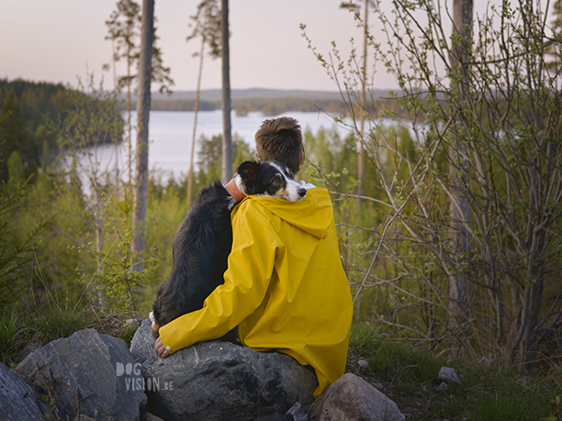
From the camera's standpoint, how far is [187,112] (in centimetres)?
2217

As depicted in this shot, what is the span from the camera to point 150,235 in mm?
17399

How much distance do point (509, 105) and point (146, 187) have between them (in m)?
8.28

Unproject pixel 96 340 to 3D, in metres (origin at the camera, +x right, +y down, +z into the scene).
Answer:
(-1.12, 0.79, 2.52)

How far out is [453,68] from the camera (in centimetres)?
404

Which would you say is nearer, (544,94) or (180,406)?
(180,406)

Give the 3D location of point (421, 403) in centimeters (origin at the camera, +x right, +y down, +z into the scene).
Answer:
(108, 149, 324)

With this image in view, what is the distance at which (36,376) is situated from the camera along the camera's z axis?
2.37m

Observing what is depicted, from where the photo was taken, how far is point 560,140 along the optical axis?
155 inches

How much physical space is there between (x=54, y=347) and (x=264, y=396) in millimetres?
1288

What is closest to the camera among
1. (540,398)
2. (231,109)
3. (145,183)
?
(540,398)

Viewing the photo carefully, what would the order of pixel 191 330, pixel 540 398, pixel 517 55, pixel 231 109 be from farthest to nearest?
1. pixel 231 109
2. pixel 517 55
3. pixel 540 398
4. pixel 191 330

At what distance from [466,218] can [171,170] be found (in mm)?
24780

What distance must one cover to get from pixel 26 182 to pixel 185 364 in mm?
3565

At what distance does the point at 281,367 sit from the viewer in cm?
237

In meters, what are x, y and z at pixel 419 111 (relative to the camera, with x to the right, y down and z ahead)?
(1.44, -1.04, 4.35)

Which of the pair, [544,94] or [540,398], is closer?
[540,398]

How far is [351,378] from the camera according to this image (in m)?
2.49

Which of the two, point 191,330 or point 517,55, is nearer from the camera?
point 191,330

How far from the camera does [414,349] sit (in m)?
4.11

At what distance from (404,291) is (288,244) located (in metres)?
2.68

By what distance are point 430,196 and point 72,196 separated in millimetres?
14546

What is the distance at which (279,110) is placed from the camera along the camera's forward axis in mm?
12168
